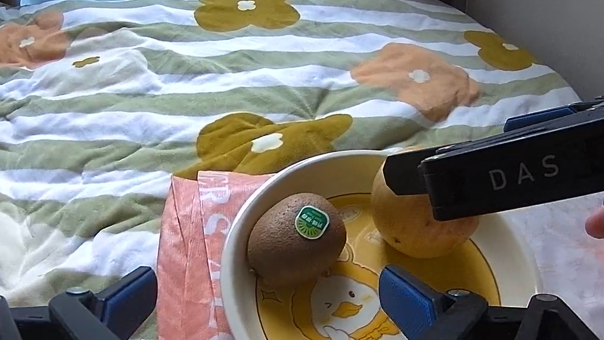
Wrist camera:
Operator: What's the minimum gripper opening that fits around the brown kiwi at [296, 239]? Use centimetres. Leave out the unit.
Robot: 6.2
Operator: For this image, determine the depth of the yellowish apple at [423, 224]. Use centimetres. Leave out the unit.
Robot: 21.6
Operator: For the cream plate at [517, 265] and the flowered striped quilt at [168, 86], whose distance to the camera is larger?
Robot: flowered striped quilt
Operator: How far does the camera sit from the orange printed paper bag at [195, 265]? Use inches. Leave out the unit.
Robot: 9.5
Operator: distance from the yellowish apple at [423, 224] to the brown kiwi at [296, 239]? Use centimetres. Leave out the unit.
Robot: 7.4
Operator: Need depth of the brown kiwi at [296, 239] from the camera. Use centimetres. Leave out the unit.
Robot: 22.2
